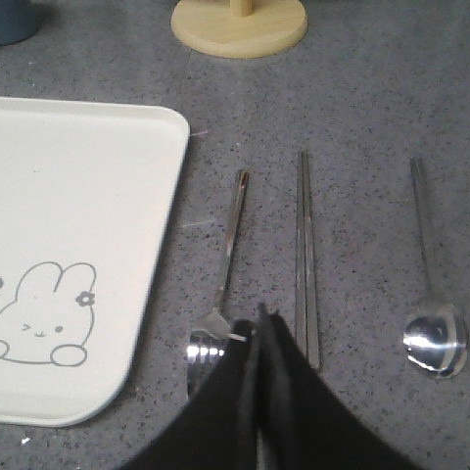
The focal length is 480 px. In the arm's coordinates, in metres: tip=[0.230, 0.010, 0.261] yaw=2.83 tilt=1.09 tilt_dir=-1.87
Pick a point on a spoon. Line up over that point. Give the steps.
Spoon: at (436, 332)
Spot straight below the gripper: below the picture
Error right in the picture ≈ 0.100 m
Error up in the picture ≈ 0.089 m
Picture right, in the arm's axes = (cos(yaw), sin(yaw)) = (cos(2.83), sin(2.83)) = (-0.952, 0.307)
Picture up, in the arm's axes = (-sin(yaw), cos(yaw)) = (-0.307, -0.952)
Move = error right * picture right + error up * picture up = 0.100 * (-0.952, 0.307) + 0.089 * (-0.307, -0.952) = (-0.123, -0.054) m
Goal = tip + move = (0.230, 0.010) + (-0.123, -0.054) = (0.107, -0.044) m
Length of the move = sqrt((-0.123)^2 + (-0.054)^2) = 0.134 m
Lined up before moving (within 0.02 m)? 0.134 >= 0.02, so no
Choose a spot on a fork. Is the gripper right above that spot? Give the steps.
Fork: at (210, 335)
Spot straight below the gripper: below the picture
Error right in the picture ≈ -0.034 m
Error up in the picture ≈ 0.088 m
Picture right, in the arm's axes = (cos(yaw), sin(yaw)) = (cos(2.83), sin(2.83)) = (-0.952, 0.307)
Picture up, in the arm's axes = (-sin(yaw), cos(yaw)) = (-0.307, -0.952)
Move = error right * picture right + error up * picture up = -0.034 * (-0.952, 0.307) + 0.088 * (-0.307, -0.952) = (0.005, -0.094) m
Goal = tip + move = (0.230, 0.010) + (0.005, -0.094) = (0.235, -0.084) m
Length of the move = sqrt(0.005^2 + (-0.094)^2) = 0.094 m
Lined up (within 0.02 m)? 0.094 >= 0.02, so no
